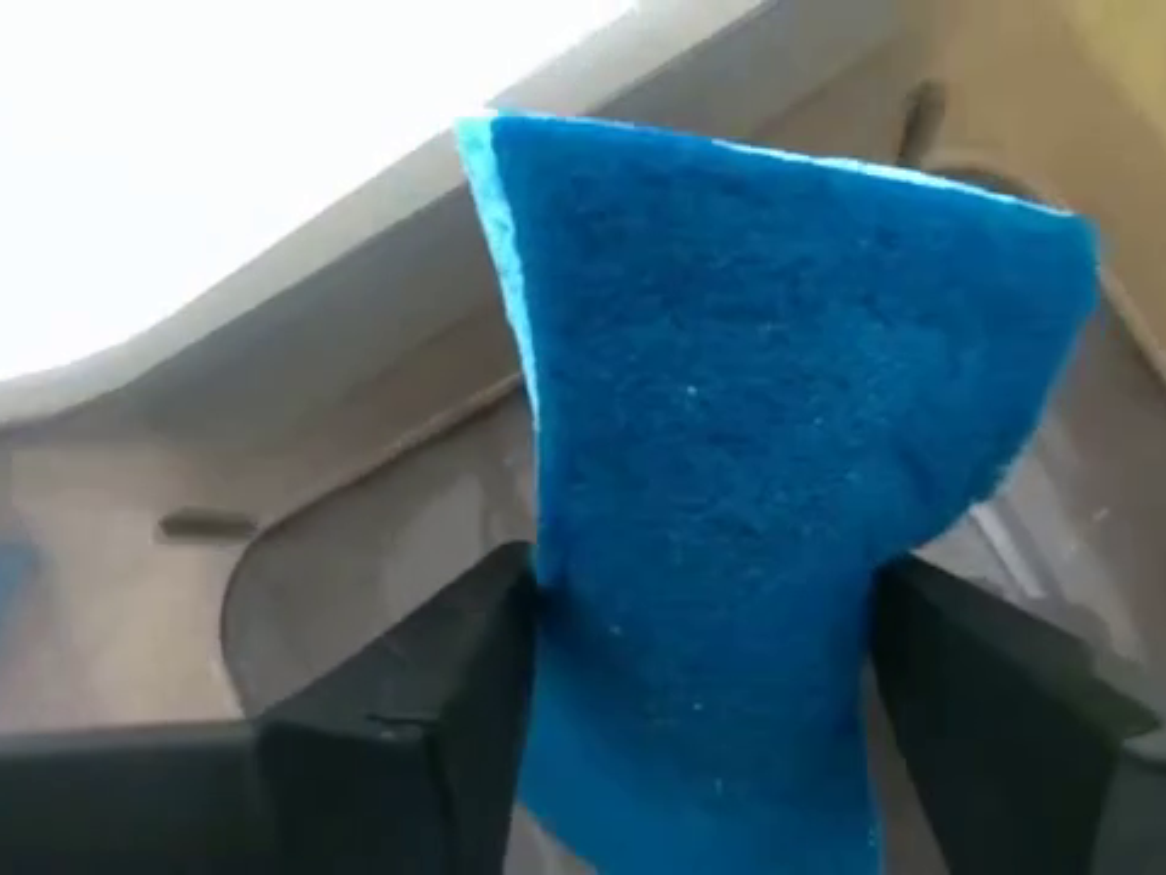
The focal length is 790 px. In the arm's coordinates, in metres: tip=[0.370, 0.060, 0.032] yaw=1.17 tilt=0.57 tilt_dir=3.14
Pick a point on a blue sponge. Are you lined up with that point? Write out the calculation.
Blue sponge: pixel (732, 438)
Where the gripper would land: (714, 579)
Error right in the image ≈ 0.005 m
Error up in the image ≈ 0.015 m
Image right, in the arm's axes = (cos(yaw), sin(yaw)) = (cos(1.17), sin(1.17)) = (0.390, 0.921)
Image up, in the arm's axes = (-sin(yaw), cos(yaw)) = (-0.921, 0.390)
Move = error right × image right + error up × image up = 0.005 × (0.390, 0.921) + 0.015 × (-0.921, 0.390) = (-0.012, 0.010) m
Goal = tip + move = (0.370, 0.060) + (-0.012, 0.010) = (0.358, 0.070) m
Distance to move = √((-0.012)² + 0.010²) = 0.016 m
Lined up (within 0.02 m)? 0.016 < 0.02, so yes
